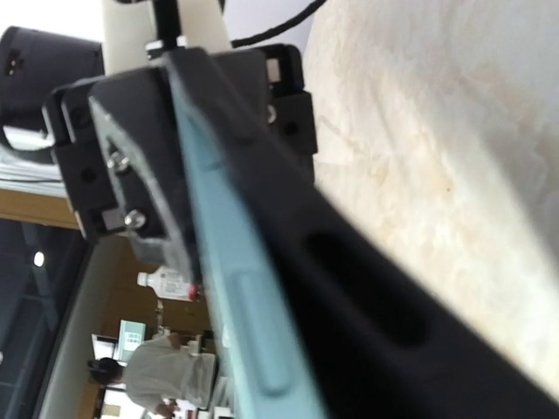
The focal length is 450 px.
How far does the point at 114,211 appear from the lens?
16.8cm

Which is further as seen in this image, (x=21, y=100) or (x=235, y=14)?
(x=235, y=14)

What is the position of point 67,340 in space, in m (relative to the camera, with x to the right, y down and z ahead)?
(-2.153, 1.353, 4.275)

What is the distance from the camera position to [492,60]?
0.160 m

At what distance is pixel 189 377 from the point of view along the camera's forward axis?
2.722m

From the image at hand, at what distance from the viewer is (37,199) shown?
5.381 ft

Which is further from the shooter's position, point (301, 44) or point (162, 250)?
point (301, 44)

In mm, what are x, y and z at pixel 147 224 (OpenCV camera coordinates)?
(-40, 5, 136)

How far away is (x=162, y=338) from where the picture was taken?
302.0 centimetres

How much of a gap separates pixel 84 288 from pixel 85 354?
2.583ft

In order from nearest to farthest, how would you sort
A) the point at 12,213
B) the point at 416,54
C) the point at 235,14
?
the point at 416,54 → the point at 235,14 → the point at 12,213

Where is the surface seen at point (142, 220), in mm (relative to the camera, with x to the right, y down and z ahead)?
(-41, 3, 136)

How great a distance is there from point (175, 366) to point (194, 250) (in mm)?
2910

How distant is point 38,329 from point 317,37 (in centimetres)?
469.4

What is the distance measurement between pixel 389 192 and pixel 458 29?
9.7 cm

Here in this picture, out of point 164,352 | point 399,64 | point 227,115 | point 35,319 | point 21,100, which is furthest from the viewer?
point 35,319

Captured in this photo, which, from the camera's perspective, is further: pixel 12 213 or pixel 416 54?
pixel 12 213

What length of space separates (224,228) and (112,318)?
515.8cm

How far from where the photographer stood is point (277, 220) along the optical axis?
0.224ft

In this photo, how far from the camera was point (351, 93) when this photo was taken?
35.1cm

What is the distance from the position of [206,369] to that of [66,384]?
6.823 ft

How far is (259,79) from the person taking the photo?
12.9cm

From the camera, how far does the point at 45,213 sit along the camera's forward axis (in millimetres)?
1643
